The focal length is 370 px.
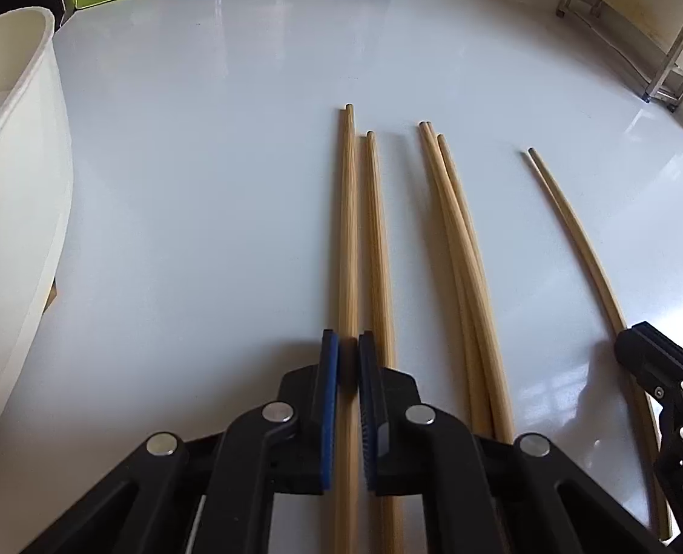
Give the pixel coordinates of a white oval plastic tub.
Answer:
(16, 230)

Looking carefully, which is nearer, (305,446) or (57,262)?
(305,446)

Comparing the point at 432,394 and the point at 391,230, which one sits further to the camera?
the point at 391,230

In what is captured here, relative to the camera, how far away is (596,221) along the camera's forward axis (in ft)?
0.59

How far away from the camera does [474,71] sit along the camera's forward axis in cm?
23.6

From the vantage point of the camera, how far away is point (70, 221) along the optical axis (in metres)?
0.14

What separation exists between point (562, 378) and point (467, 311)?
5.4 centimetres

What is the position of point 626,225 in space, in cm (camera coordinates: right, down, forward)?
(18.0, -2.8, 18.2)

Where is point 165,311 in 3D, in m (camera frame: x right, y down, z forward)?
(-0.067, 0.014, 0.131)

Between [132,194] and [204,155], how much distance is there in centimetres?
4.2

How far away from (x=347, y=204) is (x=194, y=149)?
85mm

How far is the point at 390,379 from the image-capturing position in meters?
0.10

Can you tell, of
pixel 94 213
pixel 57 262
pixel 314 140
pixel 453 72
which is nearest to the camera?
pixel 57 262

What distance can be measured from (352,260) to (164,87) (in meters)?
0.17

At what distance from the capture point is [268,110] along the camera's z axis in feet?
0.62

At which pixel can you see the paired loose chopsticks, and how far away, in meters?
(455, 230), 0.154 meters

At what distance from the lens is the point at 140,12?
0.25 meters

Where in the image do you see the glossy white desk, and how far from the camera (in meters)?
(203, 133), 0.176 meters

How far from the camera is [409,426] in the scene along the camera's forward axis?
0.250 ft

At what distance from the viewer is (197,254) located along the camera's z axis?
14.3 centimetres
